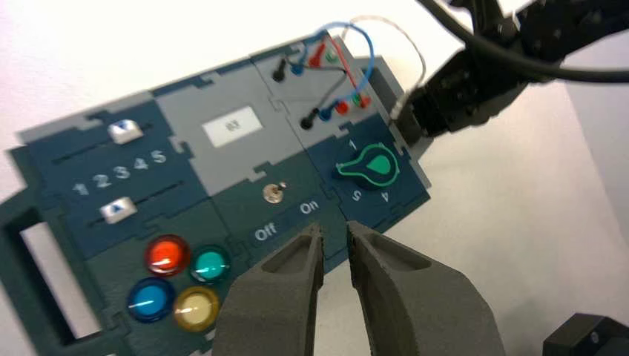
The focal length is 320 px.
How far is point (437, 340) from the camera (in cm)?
6.9
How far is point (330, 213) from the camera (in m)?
0.304
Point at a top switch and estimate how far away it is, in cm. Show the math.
Pixel: (125, 131)
Edge pixels: (111, 136), (137, 125)
Apparent size = sqrt((137 - 111)^2 + (136 - 125)^2) = 28 px
Real size: about 2.1 cm
Distance = focal length * real size / apparent size = 320 * 2.1 / 28 = 24.0 cm
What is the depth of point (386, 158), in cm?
31.5
